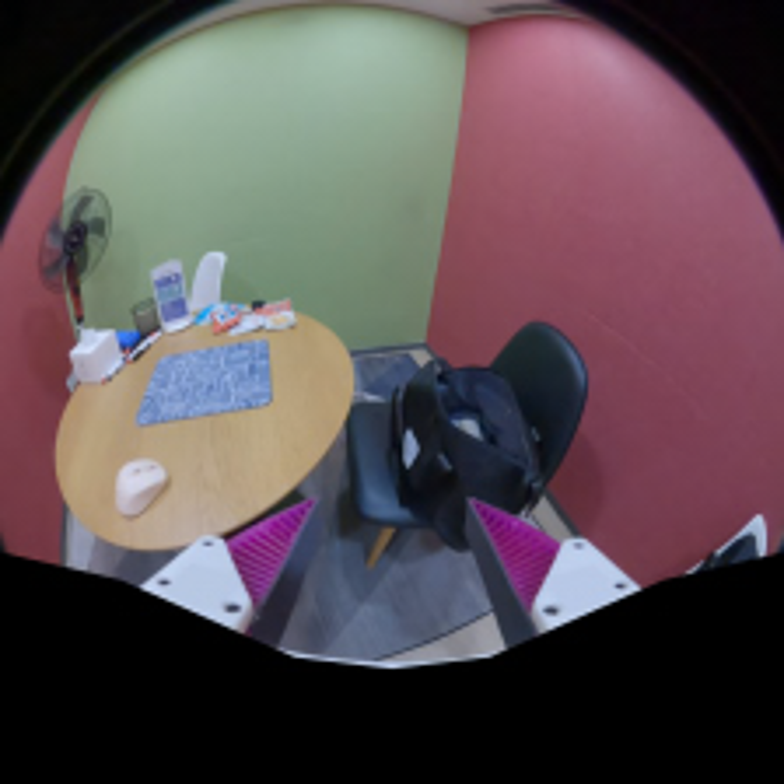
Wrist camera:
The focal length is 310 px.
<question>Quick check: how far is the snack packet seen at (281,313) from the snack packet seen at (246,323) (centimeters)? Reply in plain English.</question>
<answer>A string stretched from the snack packet seen at (281,313) to the snack packet seen at (246,323) would measure 10.7 centimetres.</answer>
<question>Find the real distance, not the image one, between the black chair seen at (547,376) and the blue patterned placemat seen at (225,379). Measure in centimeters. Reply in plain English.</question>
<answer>The black chair seen at (547,376) and the blue patterned placemat seen at (225,379) are 76.7 centimetres apart.</answer>
